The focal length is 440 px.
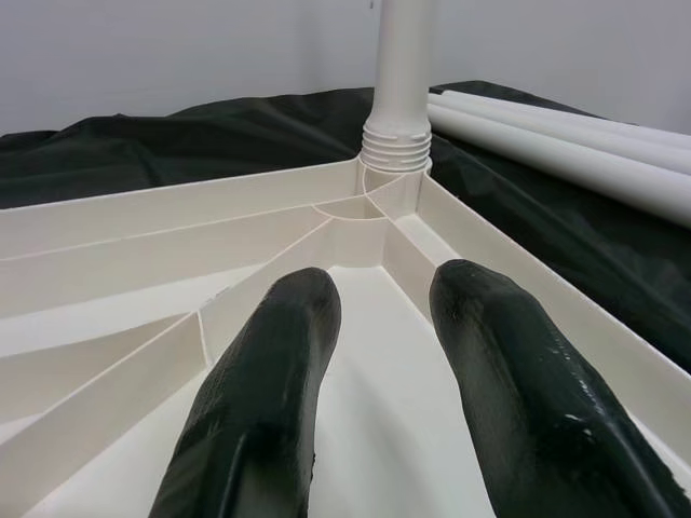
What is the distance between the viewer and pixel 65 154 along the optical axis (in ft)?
1.295

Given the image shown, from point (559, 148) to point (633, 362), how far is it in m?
0.226

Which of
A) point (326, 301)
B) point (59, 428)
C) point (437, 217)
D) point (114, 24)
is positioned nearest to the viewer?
point (326, 301)

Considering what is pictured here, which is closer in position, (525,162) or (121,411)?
(121,411)

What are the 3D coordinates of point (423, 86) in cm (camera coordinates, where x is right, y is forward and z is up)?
(4.7, 27.7, 10.9)

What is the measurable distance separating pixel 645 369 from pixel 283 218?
0.181 meters

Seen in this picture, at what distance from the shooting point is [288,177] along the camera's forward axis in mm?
293

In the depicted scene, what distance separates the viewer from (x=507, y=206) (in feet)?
1.081

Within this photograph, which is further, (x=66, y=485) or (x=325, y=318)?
(x=66, y=485)

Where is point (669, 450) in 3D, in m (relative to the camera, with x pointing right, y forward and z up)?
(0.118, 0.161, -0.071)

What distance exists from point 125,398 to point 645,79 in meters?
1.002

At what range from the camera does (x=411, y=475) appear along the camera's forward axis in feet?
0.462

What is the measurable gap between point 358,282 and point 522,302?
18.1 centimetres

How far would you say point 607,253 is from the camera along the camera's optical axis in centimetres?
27.1

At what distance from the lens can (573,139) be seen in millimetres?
354

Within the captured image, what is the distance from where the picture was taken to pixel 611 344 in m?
0.177

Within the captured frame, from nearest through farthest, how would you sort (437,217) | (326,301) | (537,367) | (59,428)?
(537,367), (326,301), (59,428), (437,217)

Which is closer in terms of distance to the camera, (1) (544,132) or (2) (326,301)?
(2) (326,301)

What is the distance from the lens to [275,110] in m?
0.501

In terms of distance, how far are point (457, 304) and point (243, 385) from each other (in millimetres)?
44

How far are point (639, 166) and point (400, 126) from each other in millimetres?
170

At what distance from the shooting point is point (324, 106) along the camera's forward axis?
527mm

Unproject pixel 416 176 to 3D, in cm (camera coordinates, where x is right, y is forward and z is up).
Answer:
(4.5, 29.7, 5.5)
